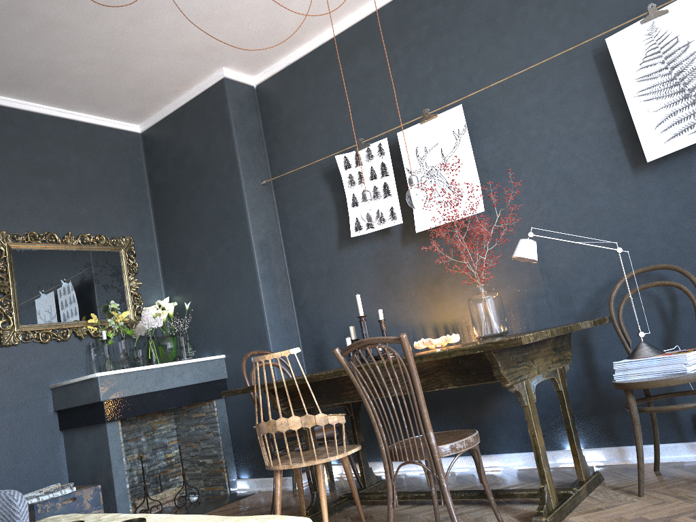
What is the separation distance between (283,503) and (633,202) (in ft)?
8.40

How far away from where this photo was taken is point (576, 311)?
10.4ft

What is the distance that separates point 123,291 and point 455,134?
2740mm

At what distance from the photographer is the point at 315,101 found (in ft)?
14.0

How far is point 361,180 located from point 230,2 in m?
1.34

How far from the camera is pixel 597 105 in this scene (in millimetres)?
3088

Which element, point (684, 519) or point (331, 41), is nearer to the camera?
point (684, 519)

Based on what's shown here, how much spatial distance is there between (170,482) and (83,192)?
2.27 m

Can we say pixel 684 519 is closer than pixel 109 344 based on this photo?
Yes

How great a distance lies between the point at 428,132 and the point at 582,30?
0.97 meters

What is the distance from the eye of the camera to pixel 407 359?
206cm

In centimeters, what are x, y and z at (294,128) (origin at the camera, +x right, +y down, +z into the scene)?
(-39, -104, 440)

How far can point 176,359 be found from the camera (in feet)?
14.5

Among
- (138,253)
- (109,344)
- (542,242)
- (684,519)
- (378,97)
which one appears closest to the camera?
(684,519)

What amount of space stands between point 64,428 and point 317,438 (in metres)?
1.67

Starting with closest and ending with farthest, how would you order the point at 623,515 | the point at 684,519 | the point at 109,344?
the point at 684,519, the point at 623,515, the point at 109,344

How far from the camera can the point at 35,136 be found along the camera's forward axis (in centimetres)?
435

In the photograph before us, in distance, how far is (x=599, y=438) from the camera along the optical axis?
3.09 m

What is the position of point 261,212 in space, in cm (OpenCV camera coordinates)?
(-63, -42, 438)

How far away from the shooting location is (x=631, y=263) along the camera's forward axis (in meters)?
2.70

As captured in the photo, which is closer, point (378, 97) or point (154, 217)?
point (378, 97)

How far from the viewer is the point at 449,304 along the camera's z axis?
362cm

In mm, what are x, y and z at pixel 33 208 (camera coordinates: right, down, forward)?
(-2198, -436, 4214)
